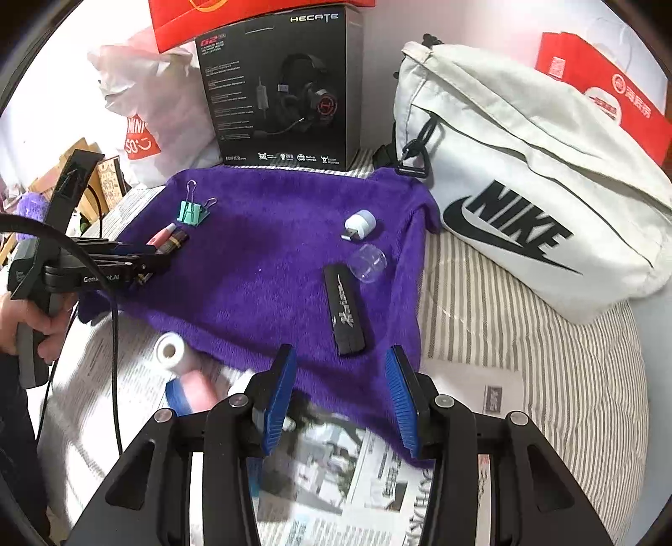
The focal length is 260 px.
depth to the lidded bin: No lidded bin in this image
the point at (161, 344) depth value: 15 centimeters
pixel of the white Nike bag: (525, 189)
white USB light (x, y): (360, 224)
